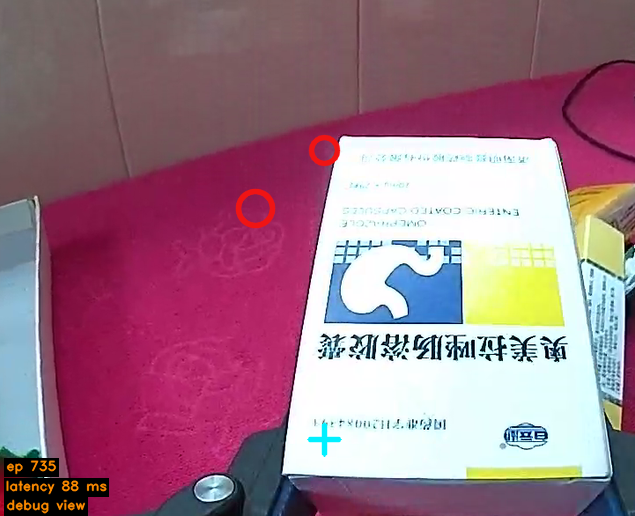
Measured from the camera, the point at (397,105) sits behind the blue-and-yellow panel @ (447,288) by 37 centimeters.
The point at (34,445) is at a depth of 21 centimeters.
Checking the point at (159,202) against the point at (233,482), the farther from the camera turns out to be the point at (159,202).
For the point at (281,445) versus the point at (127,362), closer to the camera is the point at (281,445).
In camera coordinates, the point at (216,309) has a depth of 28 centimeters.
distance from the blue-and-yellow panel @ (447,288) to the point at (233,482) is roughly 5 centimeters
